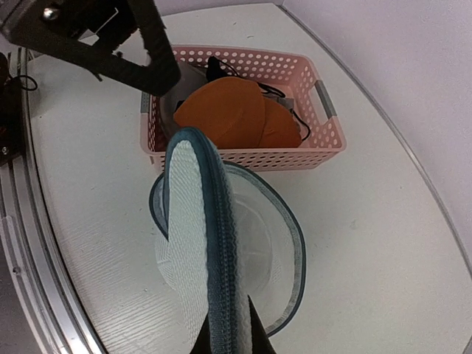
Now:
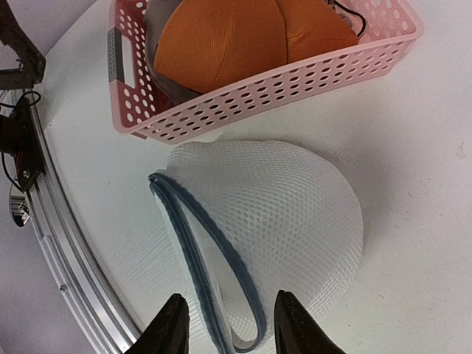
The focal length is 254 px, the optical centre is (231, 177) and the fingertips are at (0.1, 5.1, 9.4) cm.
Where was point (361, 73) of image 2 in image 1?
[299, 164]
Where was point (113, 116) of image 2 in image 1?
[142, 138]
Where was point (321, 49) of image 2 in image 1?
[279, 144]
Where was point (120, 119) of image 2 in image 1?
[147, 143]
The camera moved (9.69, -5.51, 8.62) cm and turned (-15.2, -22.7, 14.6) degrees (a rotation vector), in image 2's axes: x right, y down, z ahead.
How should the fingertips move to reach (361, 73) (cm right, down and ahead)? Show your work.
Same point in image 1: (299, 164)
Lens distortion: too large to triangulate
Depth ≈ 21.3 cm
Right of the camera ≈ 12.9 cm
Down from the camera ≈ -10.3 cm
Offset = (right, down, depth) − fingertips = (12.9, -10.3, 21.3) − (0.1, 5.1, 9.4) = (12.8, -15.4, 11.9) cm
Would closing now pinch that exact spot? no
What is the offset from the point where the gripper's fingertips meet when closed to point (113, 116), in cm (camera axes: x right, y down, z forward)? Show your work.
Same point in image 1: (142, 138)
Lens distortion: large, but it has little effect on this depth
Corrected for the turn = (142, 138) rotated by (15.2, 22.7, -14.6) degrees = (228, 81)
Parallax in x = 228 − 113 = 115 px
Pixels from centre = 228 − 231 = -3 px
Depth = (focal length × move right − pixels from centre × move ahead) ÷ parallax = (254 × 9.69 − (-3) × 8.62) ÷ 115 = (2461.26 − (-25.86)) ÷ 115 = 2487.12 ÷ 115 = 21.6 cm
Right of the camera ≈ -10.9 cm
Down from the camera ≈ -5.7 cm
Offset = (right, down, depth) − fingertips = (-10.9, -5.7, 21.6) − (0.1, 5.1, 9.4) = (-11.0, -10.8, 12.2) cm
Would closing now pinch that exact spot? no
